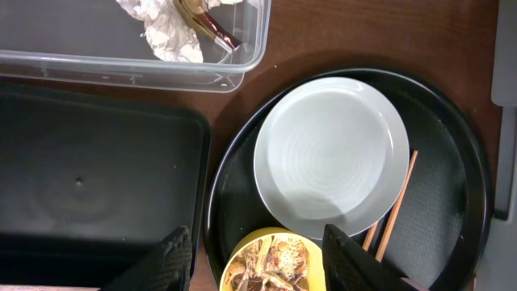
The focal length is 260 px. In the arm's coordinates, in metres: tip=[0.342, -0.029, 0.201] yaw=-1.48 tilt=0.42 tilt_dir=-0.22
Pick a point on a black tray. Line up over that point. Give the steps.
Black tray: pixel (440, 231)
Spot straight below the gripper: (233, 164)
Error right in the picture ≈ 0.280 m
Error up in the picture ≈ -0.095 m
Picture right, in the arm's axes = (cos(yaw), sin(yaw)) = (cos(-1.48), sin(-1.48)) = (0.091, -0.996)
Picture up, in the arm's axes = (-sin(yaw), cos(yaw)) = (0.996, 0.091)
Move = error right · picture right + error up · picture up = 0.280 · (0.091, -0.996) + (-0.095) · (0.996, 0.091) = (-0.069, -0.288) m
New position = tip + move = (0.342, -0.029) + (-0.069, -0.288) = (0.273, -0.317) m
Distance to move = √((-0.069)² + (-0.288)²) = 0.296 m
Lined up already (within 0.02 m)? 0.296 ≥ 0.02, so no
